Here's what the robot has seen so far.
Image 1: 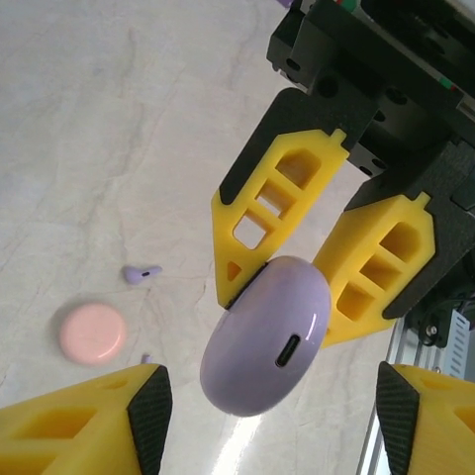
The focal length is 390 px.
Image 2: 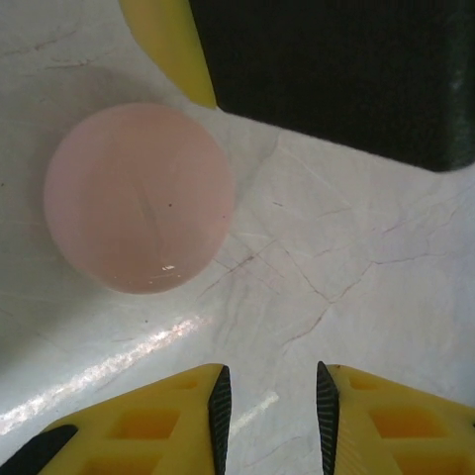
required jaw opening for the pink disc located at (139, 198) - 5.7 cm
